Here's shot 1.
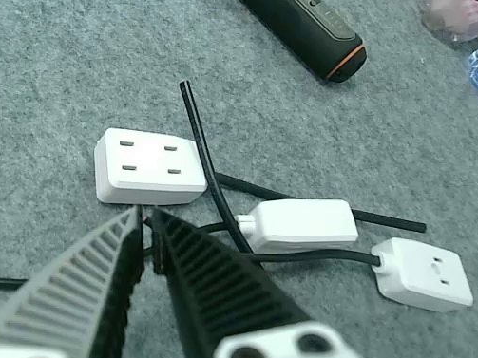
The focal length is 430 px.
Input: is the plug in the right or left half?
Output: Right
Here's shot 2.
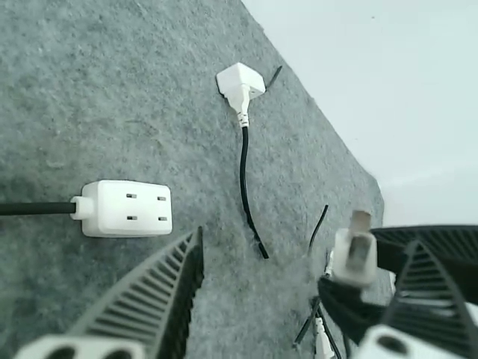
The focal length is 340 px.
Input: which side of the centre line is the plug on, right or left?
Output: Left
